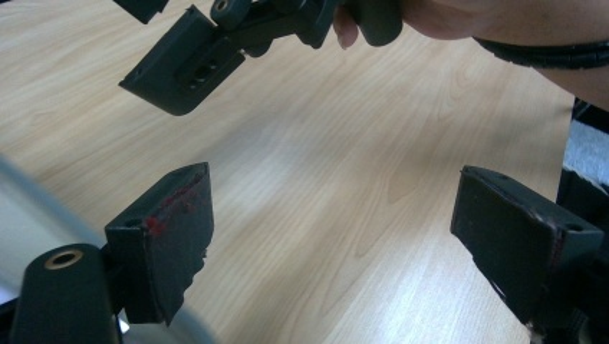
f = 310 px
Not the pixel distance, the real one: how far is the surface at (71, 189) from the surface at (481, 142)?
14.5 inches
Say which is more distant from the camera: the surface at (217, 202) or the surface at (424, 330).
The surface at (217, 202)
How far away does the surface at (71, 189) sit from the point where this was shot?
9.0 inches
